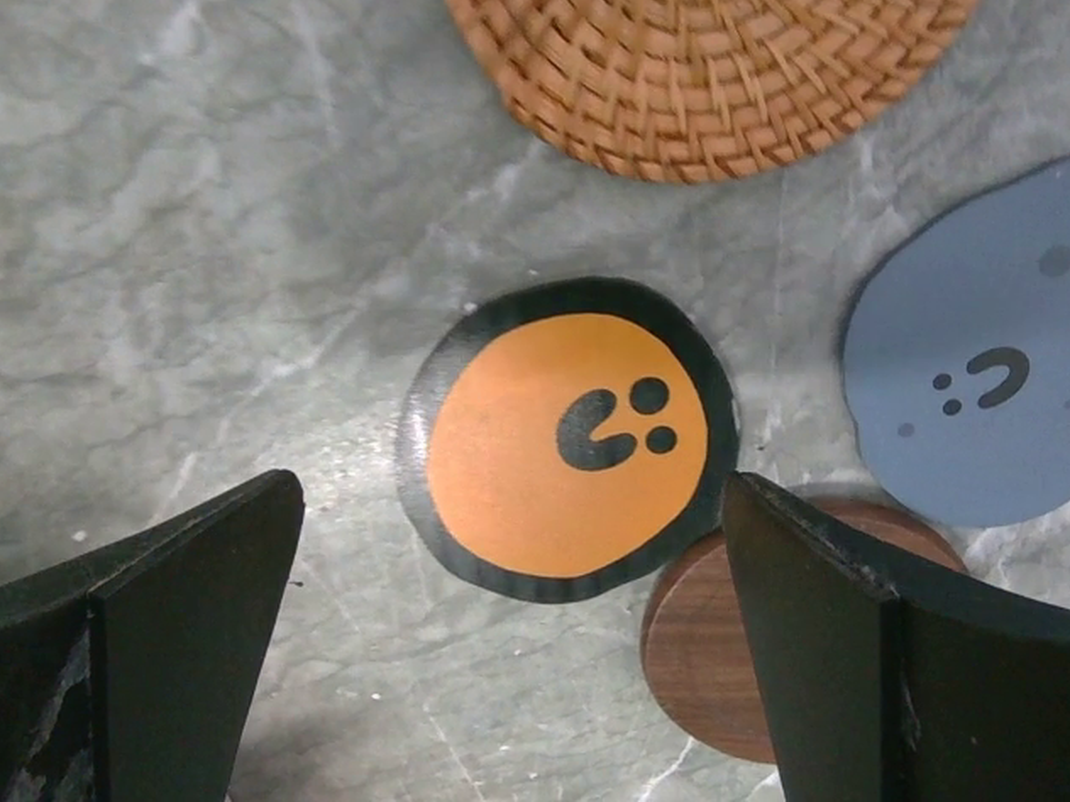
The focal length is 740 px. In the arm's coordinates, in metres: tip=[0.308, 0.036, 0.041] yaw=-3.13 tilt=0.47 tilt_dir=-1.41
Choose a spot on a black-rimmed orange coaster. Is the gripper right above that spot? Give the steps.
Black-rimmed orange coaster: pixel (568, 445)
Spot straight below the gripper: (525, 417)
Offset right in the image ≈ 0.011 m
Offset up in the image ≈ -0.008 m
Image right, in the arm's axes = (cos(yaw), sin(yaw)) = (cos(-3.13), sin(-3.13)) = (-1.000, -0.012)
Image up, in the arm's axes = (-sin(yaw), cos(yaw)) = (0.012, -1.000)
Move = offset right * image right + offset up * image up = 0.011 * (-1.000, -0.012) + (-0.008) * (0.012, -1.000) = (-0.011, 0.008) m
Target = tip + move = (0.308, 0.036) + (-0.011, 0.008) = (0.297, 0.044) m
Length of the move = sqrt((-0.011)^2 + 0.008^2) = 0.014 m
Lined up (within 0.02 m)? 0.014 < 0.02, so yes
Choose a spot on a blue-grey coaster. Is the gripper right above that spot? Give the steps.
Blue-grey coaster: pixel (1040, 329)
Spot straight below the gripper: (525, 417)
Offset right in the image ≈ 0.117 m
Offset up in the image ≈ 0.025 m
Image right, in the arm's axes = (cos(yaw), sin(yaw)) = (cos(-3.13), sin(-3.13)) = (-1.000, -0.012)
Image up, in the arm's axes = (-sin(yaw), cos(yaw)) = (0.012, -1.000)
Move = offset right * image right + offset up * image up = 0.117 * (-1.000, -0.012) + 0.025 * (0.012, -1.000) = (-0.117, -0.026) m
Target = tip + move = (0.308, 0.036) + (-0.117, -0.026) = (0.191, 0.010) m
Length of the move = sqrt((-0.117)^2 + (-0.026)^2) = 0.120 m
Lined up (within 0.02 m)? 0.120 >= 0.02, so no
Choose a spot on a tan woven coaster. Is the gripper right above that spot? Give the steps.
Tan woven coaster: pixel (681, 83)
Spot straight below the gripper: (525, 417)
Offset right in the image ≈ 0.032 m
Offset up in the image ≈ 0.076 m
Image right, in the arm's axes = (cos(yaw), sin(yaw)) = (cos(-3.13), sin(-3.13)) = (-1.000, -0.012)
Image up, in the arm's axes = (-sin(yaw), cos(yaw)) = (0.012, -1.000)
Move = offset right * image right + offset up * image up = 0.032 * (-1.000, -0.012) + 0.076 * (0.012, -1.000) = (-0.031, -0.076) m
Target = tip + move = (0.308, 0.036) + (-0.031, -0.076) = (0.277, -0.040) m
Length of the move = sqrt((-0.031)^2 + (-0.076)^2) = 0.082 m
Lined up (within 0.02 m)? 0.082 >= 0.02, so no
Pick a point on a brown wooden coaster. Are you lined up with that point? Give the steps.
Brown wooden coaster: pixel (696, 659)
Spot straight below the gripper: (525, 417)
Offset right in the image ≈ 0.047 m
Offset up in the image ≈ -0.072 m
Image right, in the arm's axes = (cos(yaw), sin(yaw)) = (cos(-3.13), sin(-3.13)) = (-1.000, -0.012)
Image up, in the arm's axes = (-sin(yaw), cos(yaw)) = (0.012, -1.000)
Move = offset right * image right + offset up * image up = 0.047 * (-1.000, -0.012) + (-0.072) * (0.012, -1.000) = (-0.048, 0.071) m
Target = tip + move = (0.308, 0.036) + (-0.048, 0.071) = (0.260, 0.107) m
Length of the move = sqrt((-0.048)^2 + 0.071^2) = 0.086 m
Lined up (within 0.02 m)? 0.086 >= 0.02, so no
